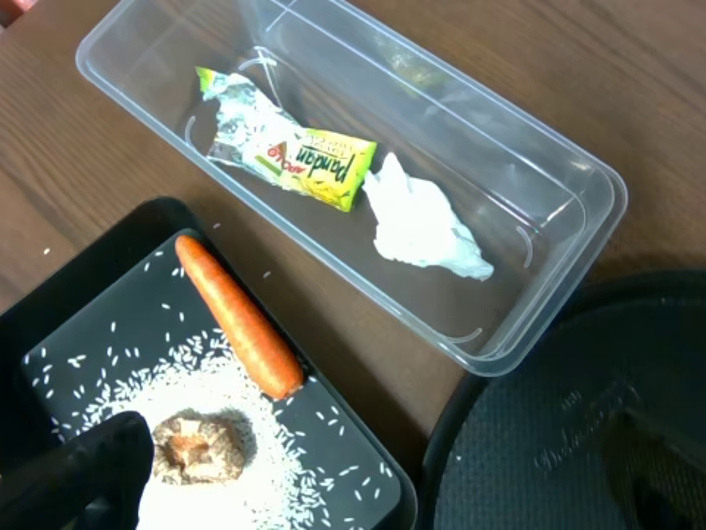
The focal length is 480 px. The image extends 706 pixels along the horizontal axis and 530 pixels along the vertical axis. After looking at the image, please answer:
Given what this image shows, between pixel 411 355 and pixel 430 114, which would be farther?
pixel 430 114

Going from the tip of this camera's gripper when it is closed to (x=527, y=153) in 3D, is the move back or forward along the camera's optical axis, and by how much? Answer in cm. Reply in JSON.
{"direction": "forward", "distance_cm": 18.7}

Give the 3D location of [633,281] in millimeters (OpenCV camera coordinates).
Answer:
(189, 11, 311)

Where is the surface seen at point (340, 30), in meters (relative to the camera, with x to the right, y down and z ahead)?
(-0.008, -0.156, 0.318)

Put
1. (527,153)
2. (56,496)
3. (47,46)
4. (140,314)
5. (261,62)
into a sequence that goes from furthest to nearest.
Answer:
(47,46)
(261,62)
(140,314)
(527,153)
(56,496)

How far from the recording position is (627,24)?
37.5 centimetres

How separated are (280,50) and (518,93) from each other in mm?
197

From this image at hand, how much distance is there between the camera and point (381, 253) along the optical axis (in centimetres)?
32.6

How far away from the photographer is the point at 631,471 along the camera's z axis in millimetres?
83

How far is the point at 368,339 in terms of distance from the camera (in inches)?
13.09

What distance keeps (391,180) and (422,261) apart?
0.061 m

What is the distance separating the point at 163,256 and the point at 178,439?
0.131m

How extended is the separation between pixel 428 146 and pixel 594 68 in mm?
150

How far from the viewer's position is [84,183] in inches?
15.42

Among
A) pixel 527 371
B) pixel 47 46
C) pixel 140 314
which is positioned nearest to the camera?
pixel 527 371

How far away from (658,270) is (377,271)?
0.647 ft

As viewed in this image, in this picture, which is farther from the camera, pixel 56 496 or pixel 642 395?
pixel 642 395

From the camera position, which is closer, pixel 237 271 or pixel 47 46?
pixel 237 271

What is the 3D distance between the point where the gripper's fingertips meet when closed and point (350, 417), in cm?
22.0

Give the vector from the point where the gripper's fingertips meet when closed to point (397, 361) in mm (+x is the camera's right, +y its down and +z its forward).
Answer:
(27, 32, 231)

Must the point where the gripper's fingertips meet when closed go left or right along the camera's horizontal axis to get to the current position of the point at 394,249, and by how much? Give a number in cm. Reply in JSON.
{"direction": "right", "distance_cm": 2.4}

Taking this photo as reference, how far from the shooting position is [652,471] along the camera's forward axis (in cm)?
7.6

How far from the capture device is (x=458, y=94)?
281 mm

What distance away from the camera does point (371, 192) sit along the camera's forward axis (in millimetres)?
331

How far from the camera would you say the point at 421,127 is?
0.363 meters

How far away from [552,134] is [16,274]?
0.395m

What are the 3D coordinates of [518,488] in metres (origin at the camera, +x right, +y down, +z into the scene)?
(0.104, 0.140, 0.293)
